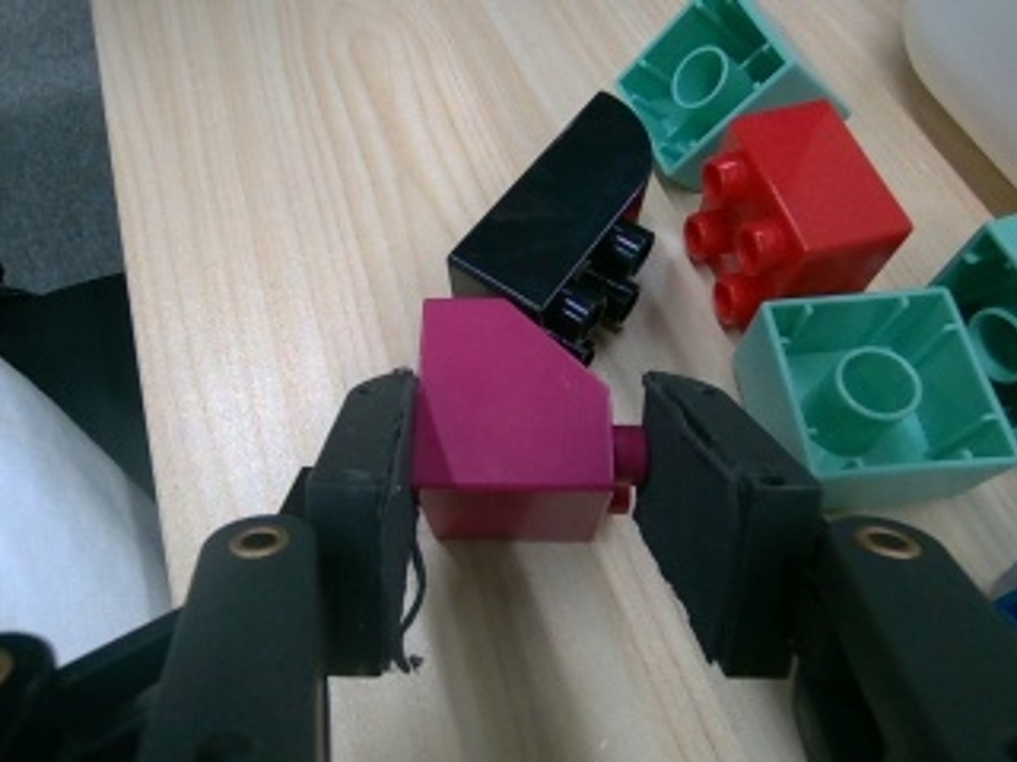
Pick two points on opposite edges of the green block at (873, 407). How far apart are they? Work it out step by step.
Physical size ~ 3.6 cm
Edge pixels: (824, 301), (917, 499)
Size in pixels = sqrt((917 - 824)**2 + (499 - 301)**2) = 219 px
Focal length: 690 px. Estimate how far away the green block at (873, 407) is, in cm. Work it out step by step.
Distance from the camera = focal length * physical size / size in pixels = 690 * 3.6 / 219 = 11.3 cm
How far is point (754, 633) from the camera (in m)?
0.073
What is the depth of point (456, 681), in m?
0.114
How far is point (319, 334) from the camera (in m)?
0.146
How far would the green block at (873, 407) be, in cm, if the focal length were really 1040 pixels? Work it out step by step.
Distance from the camera = focal length * physical size / size in pixels = 1040 * 3.6 / 219 = 17.1 cm
